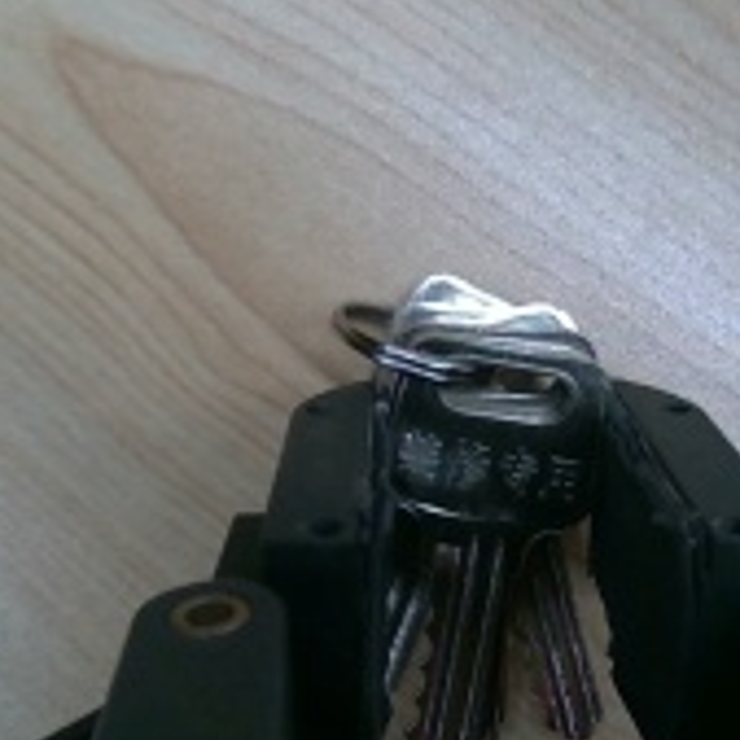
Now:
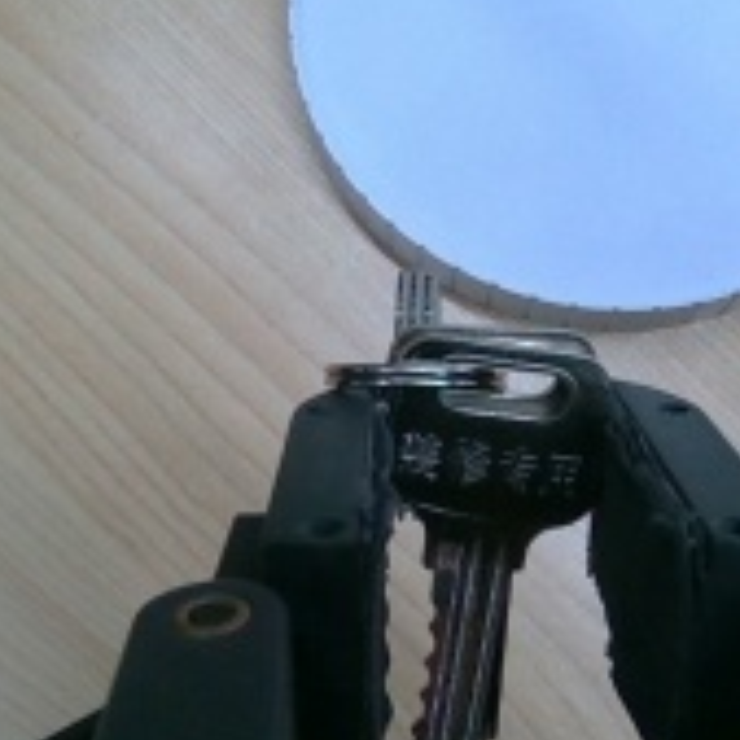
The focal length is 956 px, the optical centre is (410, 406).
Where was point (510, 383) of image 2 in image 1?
moved
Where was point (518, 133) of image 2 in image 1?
out of view
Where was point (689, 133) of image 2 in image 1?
out of view
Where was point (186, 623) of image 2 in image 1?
on the gripper
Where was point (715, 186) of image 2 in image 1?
out of view
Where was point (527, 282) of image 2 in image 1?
out of view
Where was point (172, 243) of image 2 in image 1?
out of view
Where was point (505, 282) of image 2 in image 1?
out of view
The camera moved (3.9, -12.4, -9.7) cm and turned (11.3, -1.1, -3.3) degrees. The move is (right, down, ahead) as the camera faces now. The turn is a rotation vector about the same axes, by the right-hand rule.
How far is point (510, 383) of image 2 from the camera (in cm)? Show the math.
Match in image 1: it moved, so can't triangulate
Depth by eye ≈ 11.4 cm
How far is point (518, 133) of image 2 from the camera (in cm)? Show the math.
Match in image 1: out of view, so can't triangulate
Depth by eye ≈ 24.4 cm
